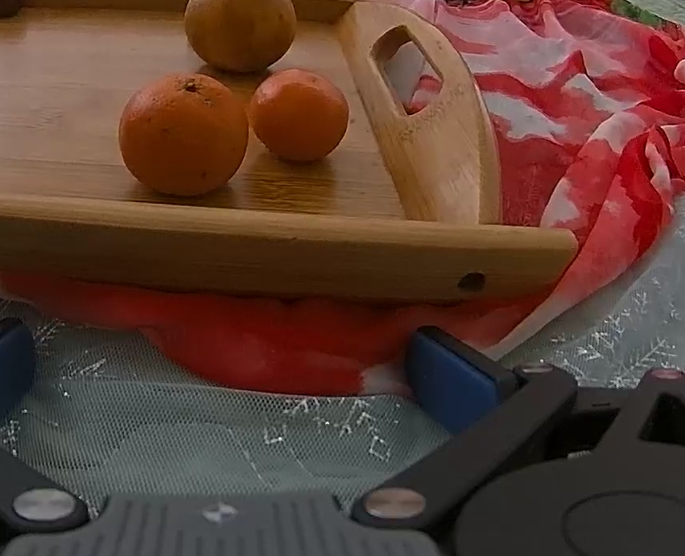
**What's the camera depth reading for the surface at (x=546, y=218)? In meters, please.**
0.205 metres

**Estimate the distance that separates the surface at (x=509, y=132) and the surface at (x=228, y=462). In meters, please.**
0.205 metres

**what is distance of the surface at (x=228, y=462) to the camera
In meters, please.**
0.123 metres

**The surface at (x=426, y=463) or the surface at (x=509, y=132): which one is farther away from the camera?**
the surface at (x=509, y=132)

